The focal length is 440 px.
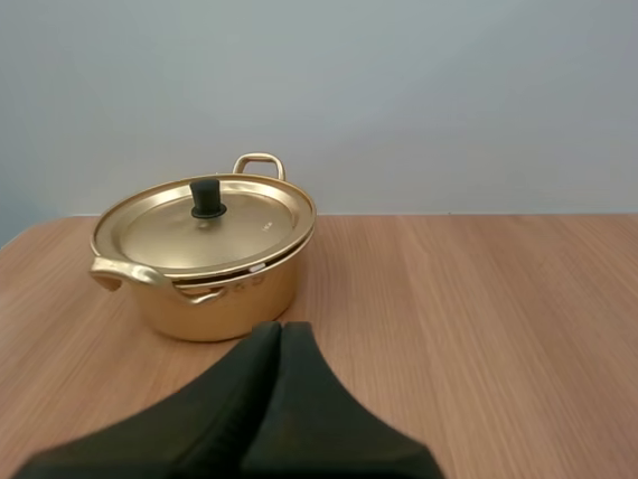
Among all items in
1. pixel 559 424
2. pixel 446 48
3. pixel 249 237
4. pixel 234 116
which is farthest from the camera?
pixel 234 116

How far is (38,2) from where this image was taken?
1.329ft

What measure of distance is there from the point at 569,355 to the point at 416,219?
22.2cm

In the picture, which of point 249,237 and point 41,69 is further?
point 41,69

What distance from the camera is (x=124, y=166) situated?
0.488m

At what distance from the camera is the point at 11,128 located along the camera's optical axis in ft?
1.545

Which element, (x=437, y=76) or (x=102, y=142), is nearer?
(x=437, y=76)

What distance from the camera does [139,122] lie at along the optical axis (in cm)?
46.1

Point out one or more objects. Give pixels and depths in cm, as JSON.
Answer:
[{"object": "pot", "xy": [203, 259], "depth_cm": 29.4}]

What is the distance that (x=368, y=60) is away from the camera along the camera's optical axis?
1.369ft

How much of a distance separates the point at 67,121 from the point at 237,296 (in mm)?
314

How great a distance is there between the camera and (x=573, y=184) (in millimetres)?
472

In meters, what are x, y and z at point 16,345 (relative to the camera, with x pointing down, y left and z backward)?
(0.080, 0.228, -0.333)

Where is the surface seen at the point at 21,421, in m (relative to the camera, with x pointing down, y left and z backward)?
(0.112, 0.183, -0.274)

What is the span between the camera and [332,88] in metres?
0.433

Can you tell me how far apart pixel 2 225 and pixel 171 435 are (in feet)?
1.966

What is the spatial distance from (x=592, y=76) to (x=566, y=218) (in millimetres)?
153

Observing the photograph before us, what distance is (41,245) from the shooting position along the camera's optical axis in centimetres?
46.2
